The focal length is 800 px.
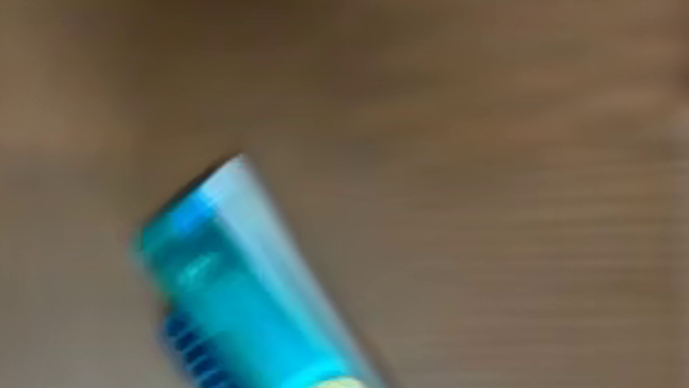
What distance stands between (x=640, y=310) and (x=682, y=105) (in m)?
0.06

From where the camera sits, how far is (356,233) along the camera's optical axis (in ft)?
0.74

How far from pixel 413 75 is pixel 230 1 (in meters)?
0.05

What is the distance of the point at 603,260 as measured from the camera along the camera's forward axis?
0.783 feet

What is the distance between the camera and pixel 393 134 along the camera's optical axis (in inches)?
8.98

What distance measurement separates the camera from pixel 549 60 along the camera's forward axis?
237 mm

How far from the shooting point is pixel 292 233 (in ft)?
0.73

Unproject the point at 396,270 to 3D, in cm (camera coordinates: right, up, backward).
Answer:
(1.4, -2.2, -22.7)

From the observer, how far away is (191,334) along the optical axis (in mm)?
210

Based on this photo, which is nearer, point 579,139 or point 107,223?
point 107,223

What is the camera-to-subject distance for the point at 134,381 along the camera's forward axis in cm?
21.3

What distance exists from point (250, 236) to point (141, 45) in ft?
0.20

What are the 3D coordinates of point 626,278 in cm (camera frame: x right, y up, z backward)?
(7.9, -2.5, -24.0)

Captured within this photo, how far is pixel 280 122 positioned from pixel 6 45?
0.252ft

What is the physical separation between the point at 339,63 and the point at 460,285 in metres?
0.07

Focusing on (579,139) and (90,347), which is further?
(579,139)

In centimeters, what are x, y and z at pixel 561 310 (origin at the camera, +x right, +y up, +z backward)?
(6.0, -3.3, -23.6)

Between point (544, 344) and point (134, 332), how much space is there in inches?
4.56

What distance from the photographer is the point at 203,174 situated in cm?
21.8

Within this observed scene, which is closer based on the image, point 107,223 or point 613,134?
point 107,223

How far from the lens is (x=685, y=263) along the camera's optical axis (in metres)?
0.24
